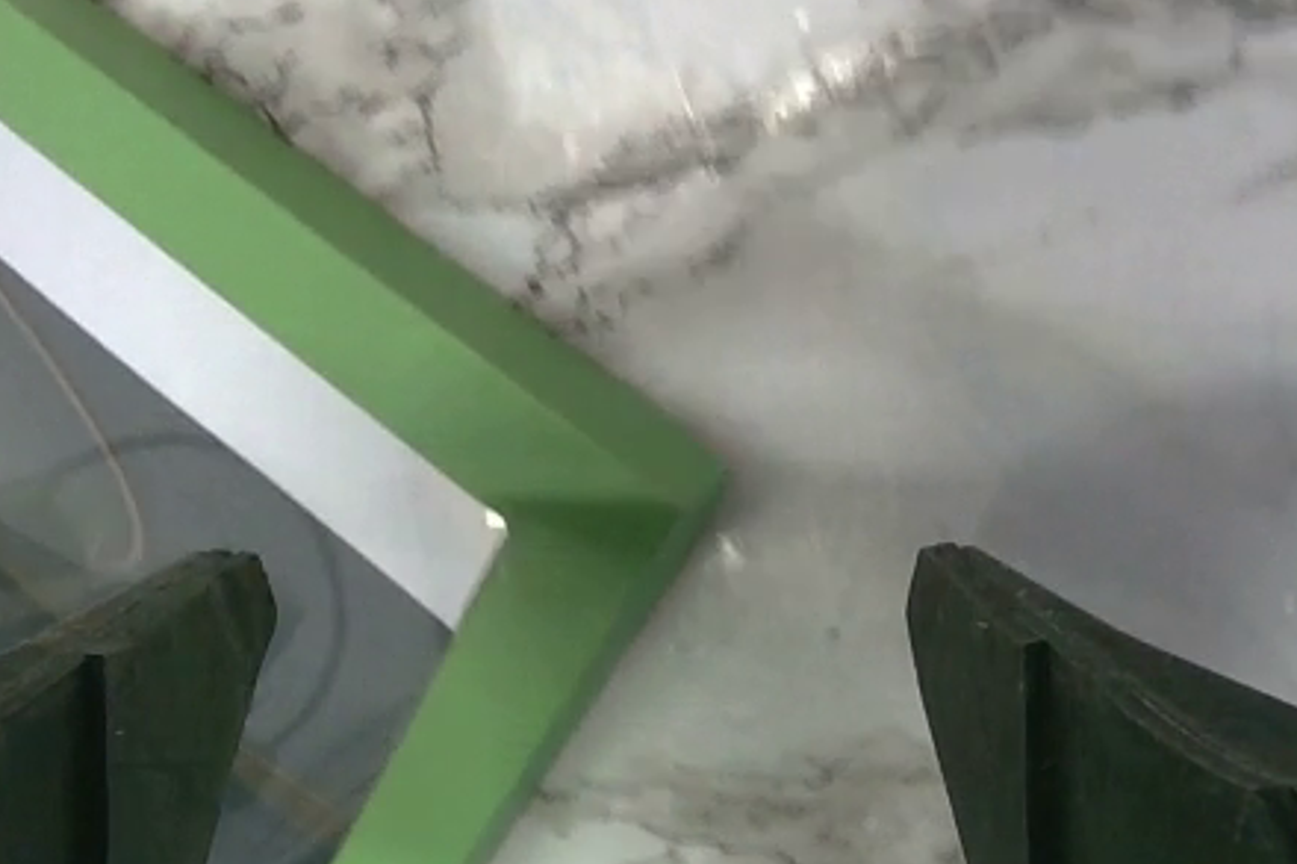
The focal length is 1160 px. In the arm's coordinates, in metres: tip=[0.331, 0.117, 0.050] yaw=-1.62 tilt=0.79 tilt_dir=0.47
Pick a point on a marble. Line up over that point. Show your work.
Marble: at (1024, 110)
Spot straight below the gripper: (638, 542)
Error right in the picture ≈ 0.046 m
Error up in the picture ≈ 0.058 m
Picture right, in the arm's axes = (cos(yaw), sin(yaw)) = (cos(-1.62), sin(-1.62)) = (-0.049, -0.999)
Picture up, in the arm's axes = (-sin(yaw), cos(yaw)) = (0.999, -0.049)
Move = error right × picture right + error up × picture up = 0.046 × (-0.049, -0.999) + 0.058 × (0.999, -0.049) = (0.056, -0.049) m
Target = tip + move = (0.331, 0.117) + (0.056, -0.049) = (0.387, 0.068) m
Distance to move = √(0.056² + (-0.049)²) = 0.074 m
Lined up before the move (within 0.02 m)? 0.074 ≥ 0.02, so no
